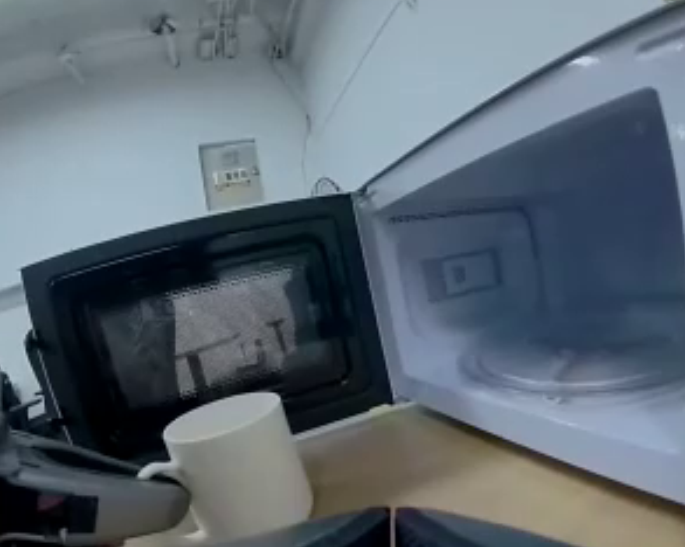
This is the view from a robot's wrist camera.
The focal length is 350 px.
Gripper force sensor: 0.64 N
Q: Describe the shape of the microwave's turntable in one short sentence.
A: The turntable is round and flat, like a disc.
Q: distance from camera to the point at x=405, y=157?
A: 29 centimeters
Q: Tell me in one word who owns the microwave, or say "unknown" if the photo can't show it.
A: Unknown
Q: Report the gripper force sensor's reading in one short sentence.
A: The gripper force sensor reads 0.64 N.
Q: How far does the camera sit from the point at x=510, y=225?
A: 45 centimeters
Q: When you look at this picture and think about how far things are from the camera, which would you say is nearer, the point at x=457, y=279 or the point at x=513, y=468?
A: the point at x=513, y=468
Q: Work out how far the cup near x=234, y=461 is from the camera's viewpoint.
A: 19 centimeters
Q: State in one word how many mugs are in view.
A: One
